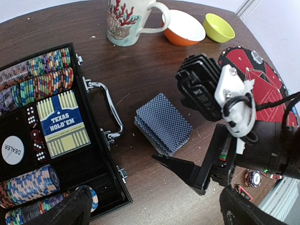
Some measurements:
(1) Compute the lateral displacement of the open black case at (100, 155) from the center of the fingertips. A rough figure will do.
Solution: It's 8 centimetres to the left.
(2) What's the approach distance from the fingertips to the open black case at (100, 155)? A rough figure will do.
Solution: 11 centimetres or so.
